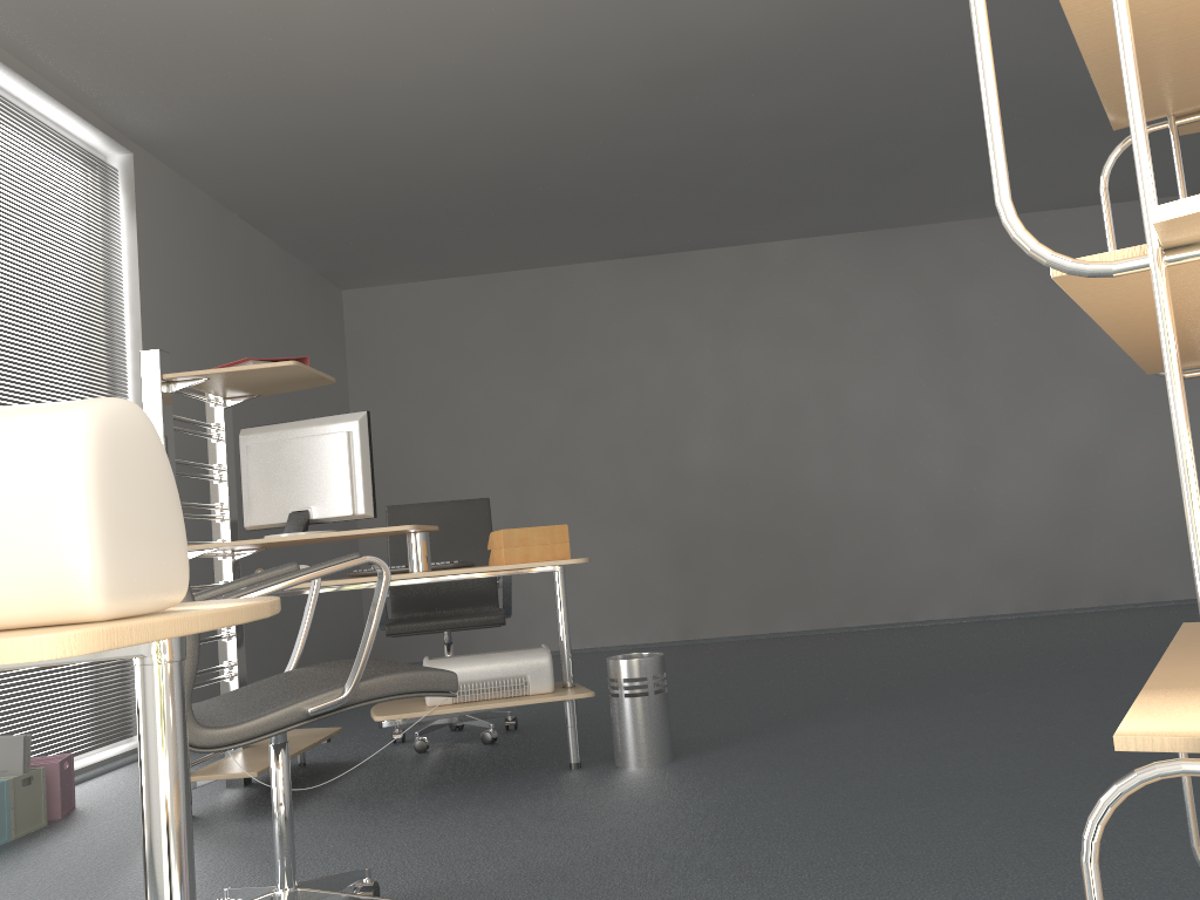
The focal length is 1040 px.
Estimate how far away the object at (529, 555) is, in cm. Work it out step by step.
Edges: (489, 557), (570, 550)
Real size ≈ 27.9 cm
Apparent size = √((570 - 489)² + (557 - 550)²) = 81 px
Distance from the camera = focal length · real size / apparent size = 1040 · 27.9 / 81 = 358.2 cm
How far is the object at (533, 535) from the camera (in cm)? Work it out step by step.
Edges: (488, 539), (568, 534)
Real size ≈ 27.7 cm
Apparent size = √((568 - 488)² + (539 - 534)²) = 80 px
Distance from the camera = focal length · real size / apparent size = 1040 · 27.7 / 80 = 360.1 cm
